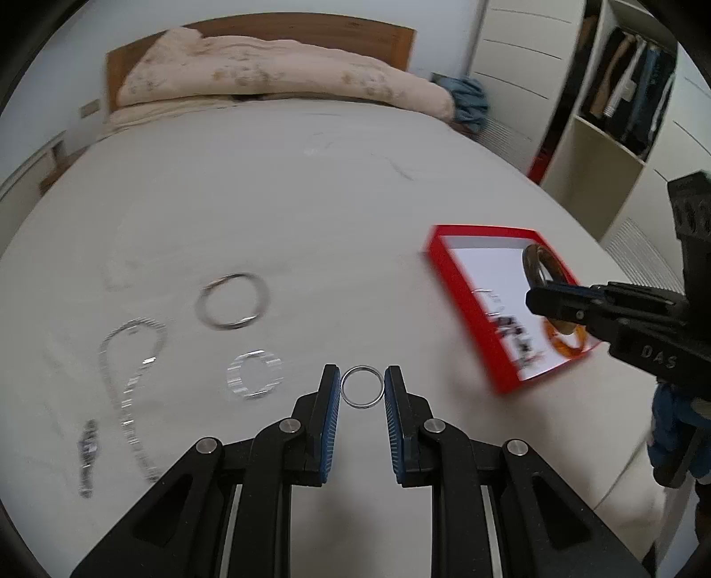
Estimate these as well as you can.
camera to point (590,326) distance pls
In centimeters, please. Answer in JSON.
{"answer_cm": 11.5}
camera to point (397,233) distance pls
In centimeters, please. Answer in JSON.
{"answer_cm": 35.2}
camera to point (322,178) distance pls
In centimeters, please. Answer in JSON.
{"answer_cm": 42.9}
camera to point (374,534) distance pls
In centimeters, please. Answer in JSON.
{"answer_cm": 13.9}
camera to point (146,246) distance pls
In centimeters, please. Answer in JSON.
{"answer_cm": 27.3}
